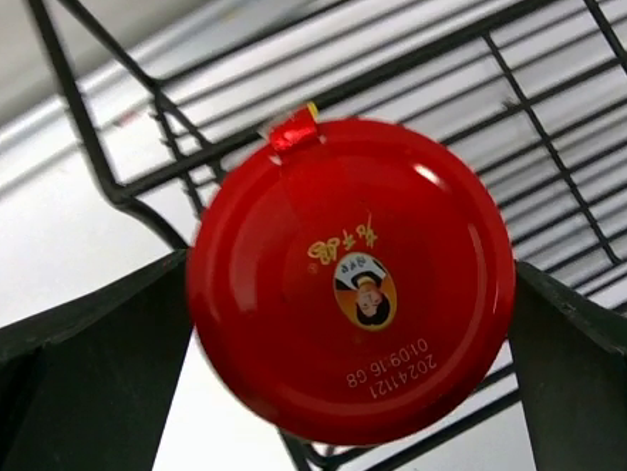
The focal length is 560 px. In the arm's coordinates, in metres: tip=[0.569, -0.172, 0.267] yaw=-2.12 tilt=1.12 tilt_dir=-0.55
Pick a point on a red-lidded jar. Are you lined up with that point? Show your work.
Red-lidded jar: at (349, 281)
Going straight down, the gripper lands at: (348, 268)
Gap right in the image ≈ 0.002 m
Gap up in the image ≈ -0.007 m
Image right, in the arm's axes = (cos(yaw), sin(yaw)) = (cos(-2.12), sin(-2.12)) = (-0.522, -0.853)
Image up, in the arm's axes = (-sin(yaw), cos(yaw)) = (0.853, -0.522)
Move = gap right · image right + gap up · image up = 0.002 · (-0.522, -0.853) + (-0.007) · (0.853, -0.522) = (-0.007, 0.002) m
Goal = tip + move = (0.569, -0.172) + (-0.007, 0.002) = (0.562, -0.170) m
Length of the move = √((-0.007)² + 0.002²) = 0.007 m
Lined up (within 0.02 m)? 0.007 < 0.02, so yes
